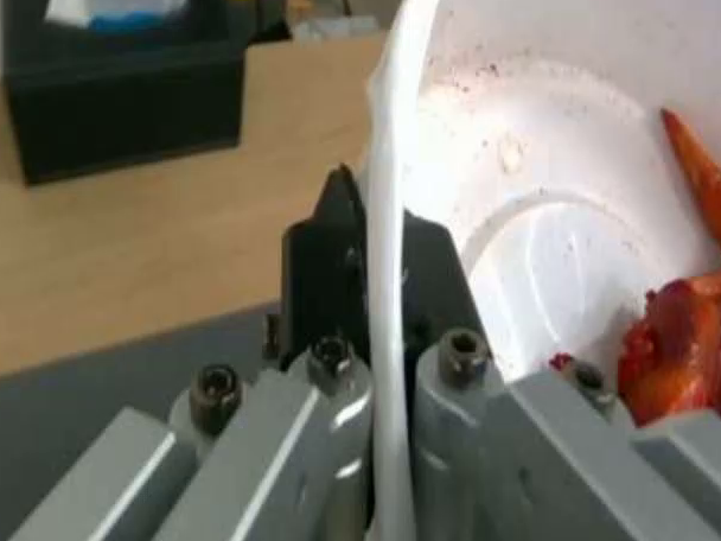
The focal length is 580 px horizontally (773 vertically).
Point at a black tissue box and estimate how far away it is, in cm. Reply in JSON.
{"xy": [101, 101], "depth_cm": 50.8}
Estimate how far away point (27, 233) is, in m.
0.519
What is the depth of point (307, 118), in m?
0.646
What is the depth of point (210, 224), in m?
0.552
